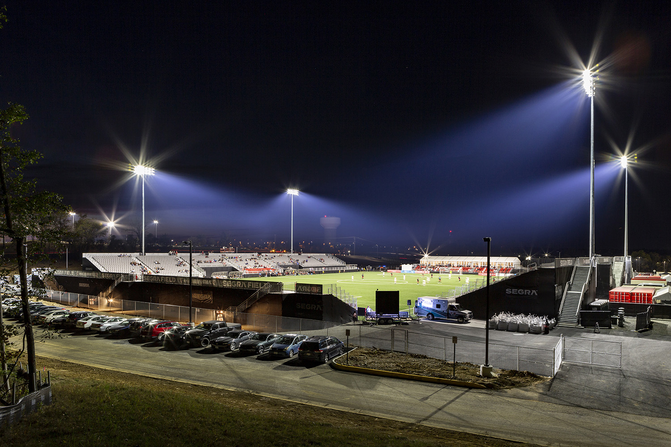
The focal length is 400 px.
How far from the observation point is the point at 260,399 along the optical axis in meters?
14.5

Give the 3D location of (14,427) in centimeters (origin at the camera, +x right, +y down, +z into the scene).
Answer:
(-764, 487, 945)

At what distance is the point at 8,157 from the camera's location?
35.1 feet

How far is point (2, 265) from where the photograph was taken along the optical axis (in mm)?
9906

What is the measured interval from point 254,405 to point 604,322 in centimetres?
2922

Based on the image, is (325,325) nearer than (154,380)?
No

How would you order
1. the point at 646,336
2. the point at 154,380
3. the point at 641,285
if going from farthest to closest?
the point at 641,285 → the point at 646,336 → the point at 154,380

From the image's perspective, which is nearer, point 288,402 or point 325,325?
point 288,402

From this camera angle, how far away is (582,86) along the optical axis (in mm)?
40125

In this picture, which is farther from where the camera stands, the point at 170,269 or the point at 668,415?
the point at 170,269

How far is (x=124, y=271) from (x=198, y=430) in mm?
59930

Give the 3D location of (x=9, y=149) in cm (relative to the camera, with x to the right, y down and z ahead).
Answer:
(-874, -199, 1063)

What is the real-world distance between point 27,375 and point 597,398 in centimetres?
2109

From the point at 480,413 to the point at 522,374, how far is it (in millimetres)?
6167

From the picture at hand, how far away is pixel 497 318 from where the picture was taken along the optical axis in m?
31.5

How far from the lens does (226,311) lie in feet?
106

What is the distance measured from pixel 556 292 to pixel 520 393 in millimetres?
21405

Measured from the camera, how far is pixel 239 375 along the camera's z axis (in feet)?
59.0

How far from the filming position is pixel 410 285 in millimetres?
59656

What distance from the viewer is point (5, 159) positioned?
10648 millimetres

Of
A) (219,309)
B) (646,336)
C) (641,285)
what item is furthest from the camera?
(641,285)

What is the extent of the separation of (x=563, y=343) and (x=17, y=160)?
2536cm

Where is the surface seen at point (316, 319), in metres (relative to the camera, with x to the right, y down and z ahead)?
(-1.46, 7.37, 30.42)
